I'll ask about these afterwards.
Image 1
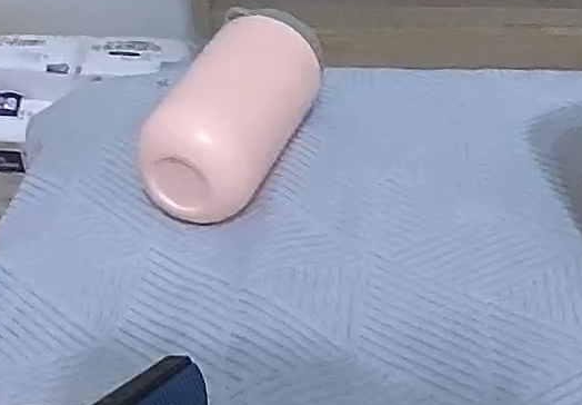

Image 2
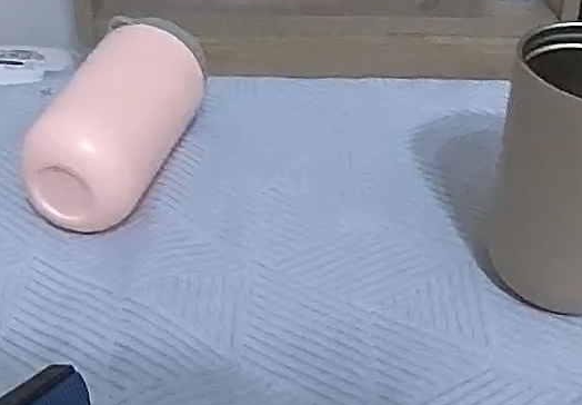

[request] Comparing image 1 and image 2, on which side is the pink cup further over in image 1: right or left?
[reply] Right.
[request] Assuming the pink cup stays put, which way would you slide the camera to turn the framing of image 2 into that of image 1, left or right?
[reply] Left.
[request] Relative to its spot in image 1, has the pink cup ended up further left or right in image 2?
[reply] Left.
